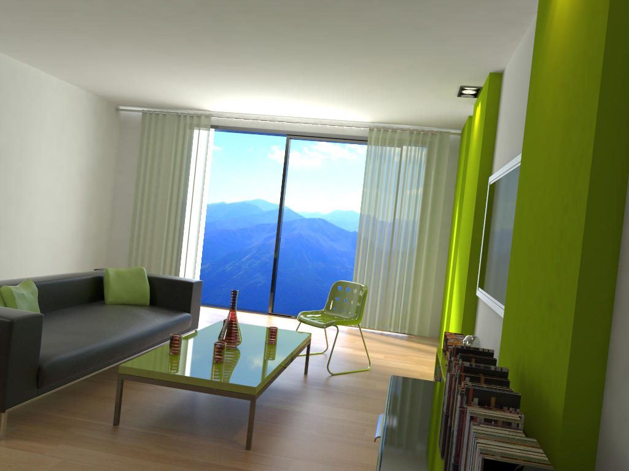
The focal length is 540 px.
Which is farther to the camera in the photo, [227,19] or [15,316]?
[227,19]

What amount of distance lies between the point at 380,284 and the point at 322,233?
6.58 meters

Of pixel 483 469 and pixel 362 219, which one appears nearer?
pixel 483 469

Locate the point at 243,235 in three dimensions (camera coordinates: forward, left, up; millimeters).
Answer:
(13379, 1743, -8)

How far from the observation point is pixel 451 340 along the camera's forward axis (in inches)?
158

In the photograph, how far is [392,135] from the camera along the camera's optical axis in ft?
22.6

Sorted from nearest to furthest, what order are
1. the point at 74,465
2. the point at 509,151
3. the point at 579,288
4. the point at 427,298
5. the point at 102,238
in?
the point at 579,288
the point at 74,465
the point at 509,151
the point at 427,298
the point at 102,238

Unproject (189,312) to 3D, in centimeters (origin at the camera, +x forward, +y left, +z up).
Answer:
(502, 115, -71)

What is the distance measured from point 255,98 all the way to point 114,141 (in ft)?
8.21

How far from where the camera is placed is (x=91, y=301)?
15.6ft

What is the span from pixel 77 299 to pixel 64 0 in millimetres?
2317

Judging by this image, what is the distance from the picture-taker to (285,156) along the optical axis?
7.29 meters

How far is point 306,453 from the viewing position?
9.80ft

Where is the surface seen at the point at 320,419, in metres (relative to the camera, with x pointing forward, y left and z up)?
(3.53, -0.04, -1.20)

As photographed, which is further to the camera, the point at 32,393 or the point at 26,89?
the point at 26,89

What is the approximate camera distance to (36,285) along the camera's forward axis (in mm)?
4033

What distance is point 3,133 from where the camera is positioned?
5541mm

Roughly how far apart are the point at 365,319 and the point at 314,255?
6539mm

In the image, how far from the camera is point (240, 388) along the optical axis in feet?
9.71

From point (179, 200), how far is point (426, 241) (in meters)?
3.32

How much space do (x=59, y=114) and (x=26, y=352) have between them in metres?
4.31

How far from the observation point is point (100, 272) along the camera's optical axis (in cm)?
498

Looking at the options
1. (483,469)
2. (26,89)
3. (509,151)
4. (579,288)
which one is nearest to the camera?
(483,469)
